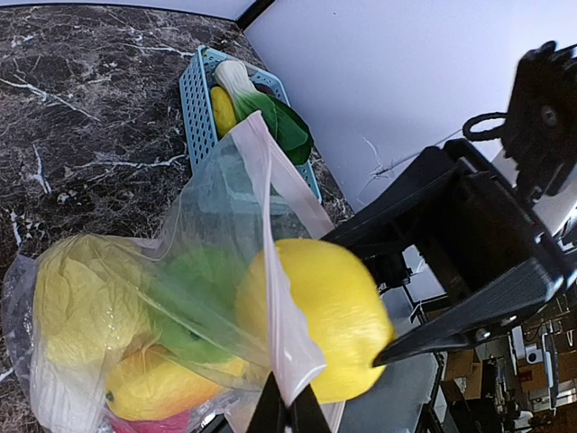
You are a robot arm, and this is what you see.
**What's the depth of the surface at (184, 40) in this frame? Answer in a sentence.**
Measured from the camera, the surface at (184, 40) is 57.0 cm away.

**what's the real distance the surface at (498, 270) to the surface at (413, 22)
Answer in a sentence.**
Measured in 3D, the distance from the surface at (498, 270) to the surface at (413, 22) is 71.9 cm.

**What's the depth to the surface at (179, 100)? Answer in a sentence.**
The range from the camera to the surface at (179, 100) is 49.9 cm.

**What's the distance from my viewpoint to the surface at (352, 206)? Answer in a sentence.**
Judging by eye, the surface at (352, 206) is 85.1 cm from the camera.

